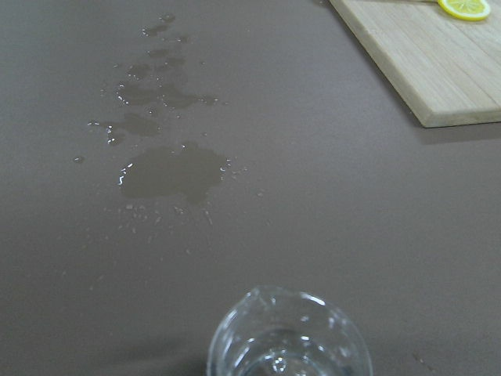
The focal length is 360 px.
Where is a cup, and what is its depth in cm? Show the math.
Location: (280, 332)
Edges: (216, 330), (358, 330)
Size in the image = 358 − 216 = 142 px
True size ≈ 7.3 cm
Depth = focal length × true size ÷ size in the image = 360 × 7.3 ÷ 142 = 18.5 cm
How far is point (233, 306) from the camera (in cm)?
20.0
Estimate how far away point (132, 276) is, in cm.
21.0
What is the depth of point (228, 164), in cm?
27.3
